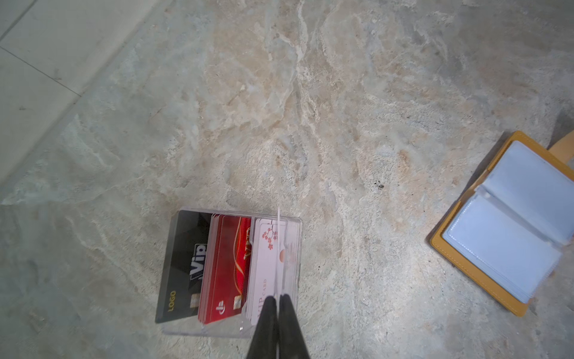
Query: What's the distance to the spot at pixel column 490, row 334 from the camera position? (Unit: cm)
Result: 20.9
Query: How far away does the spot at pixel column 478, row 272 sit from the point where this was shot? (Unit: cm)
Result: 21.1
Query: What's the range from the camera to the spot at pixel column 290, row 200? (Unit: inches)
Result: 9.6
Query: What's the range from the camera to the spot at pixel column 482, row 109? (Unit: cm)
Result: 24.1
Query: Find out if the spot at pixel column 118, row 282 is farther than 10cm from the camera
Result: Yes
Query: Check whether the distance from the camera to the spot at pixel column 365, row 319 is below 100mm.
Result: No
